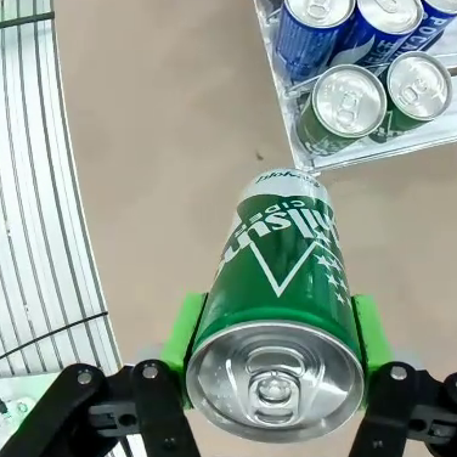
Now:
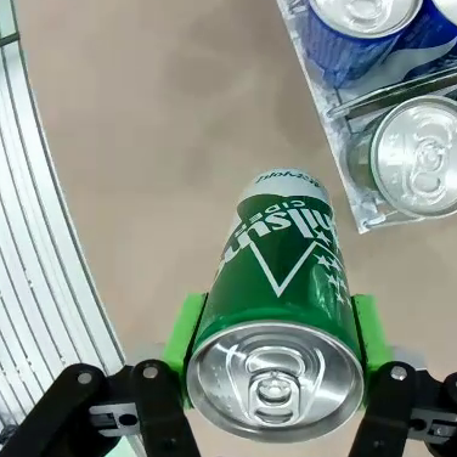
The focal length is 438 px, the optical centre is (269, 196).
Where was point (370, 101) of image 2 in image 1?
hidden
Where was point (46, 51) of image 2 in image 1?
[75, 27]
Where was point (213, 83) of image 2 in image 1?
[202, 68]
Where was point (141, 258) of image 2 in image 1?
[126, 194]
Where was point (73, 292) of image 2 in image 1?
[47, 244]
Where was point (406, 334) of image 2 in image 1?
hidden
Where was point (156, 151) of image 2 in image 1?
[151, 112]
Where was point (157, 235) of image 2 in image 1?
[142, 177]
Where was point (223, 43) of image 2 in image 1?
[213, 40]
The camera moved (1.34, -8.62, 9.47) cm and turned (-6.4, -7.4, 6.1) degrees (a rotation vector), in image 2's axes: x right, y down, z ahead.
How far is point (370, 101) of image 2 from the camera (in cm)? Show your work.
Match in image 1: hidden, so can't triangulate
Depth by eye: about 30.6 cm
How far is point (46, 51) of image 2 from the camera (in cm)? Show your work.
Match in image 1: (75, 27)
Lens distortion: too large to triangulate
Depth by eye: about 33.0 cm
